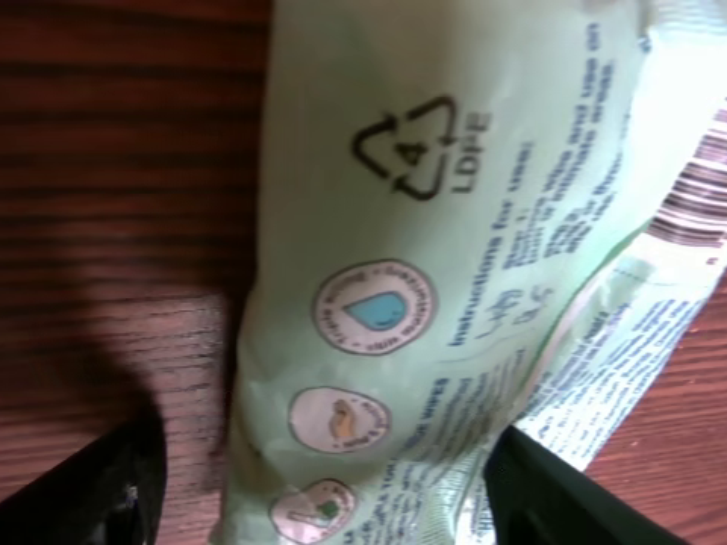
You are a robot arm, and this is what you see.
In the real scene, the point at (256, 382) and the point at (515, 450) are separated by 4.5 cm, point to point.
The camera sees the point at (368, 497) at a depth of 9.2 cm.
From the lens, the point at (256, 382) is about 7.7 cm away.
The range from the camera to the point at (374, 406) is 7.7 cm.
The direct distance between the point at (203, 171) and the point at (374, 406) works out to 4.4 cm.
The z-distance from the camera to the point at (515, 450) is 8.6 cm.
